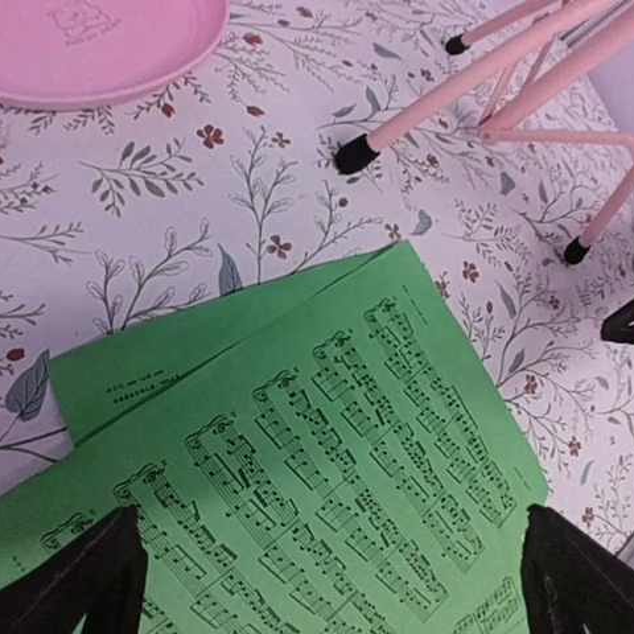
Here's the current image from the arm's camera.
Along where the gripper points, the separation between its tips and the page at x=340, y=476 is 99 mm.
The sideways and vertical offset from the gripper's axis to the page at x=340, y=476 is 4 mm to the right and 83 mm down.
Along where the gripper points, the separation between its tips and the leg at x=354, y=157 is 224 mm.
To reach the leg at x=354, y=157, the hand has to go right.
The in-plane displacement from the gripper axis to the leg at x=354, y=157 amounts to 13 mm to the right and 57 mm up.
